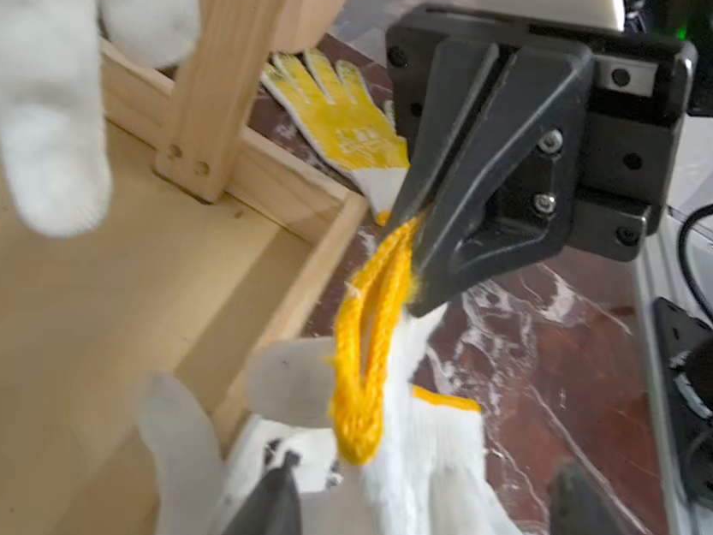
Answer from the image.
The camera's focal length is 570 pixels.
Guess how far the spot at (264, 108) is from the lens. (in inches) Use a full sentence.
Relative to the camera, the spot at (264, 108) sits at a depth of 20.4 inches.

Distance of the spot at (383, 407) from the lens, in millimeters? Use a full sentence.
The estimated depth of the spot at (383, 407) from the camera is 124 millimeters.

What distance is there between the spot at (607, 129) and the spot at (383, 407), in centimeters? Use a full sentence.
Measured point to point, the spot at (607, 129) and the spot at (383, 407) are 11.2 centimeters apart.

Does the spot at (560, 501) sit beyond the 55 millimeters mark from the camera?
yes

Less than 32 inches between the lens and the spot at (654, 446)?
yes

